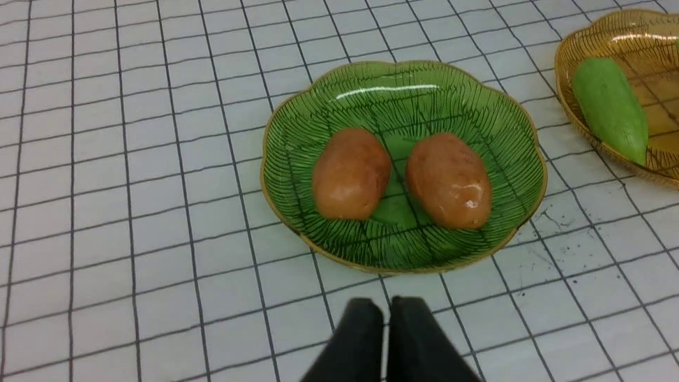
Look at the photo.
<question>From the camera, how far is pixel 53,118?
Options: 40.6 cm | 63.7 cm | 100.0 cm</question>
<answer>63.7 cm</answer>
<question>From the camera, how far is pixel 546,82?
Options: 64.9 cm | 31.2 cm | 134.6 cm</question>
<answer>64.9 cm</answer>
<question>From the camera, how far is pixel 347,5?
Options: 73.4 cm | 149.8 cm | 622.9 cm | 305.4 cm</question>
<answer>73.4 cm</answer>
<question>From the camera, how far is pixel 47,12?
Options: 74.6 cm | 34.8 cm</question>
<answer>74.6 cm</answer>
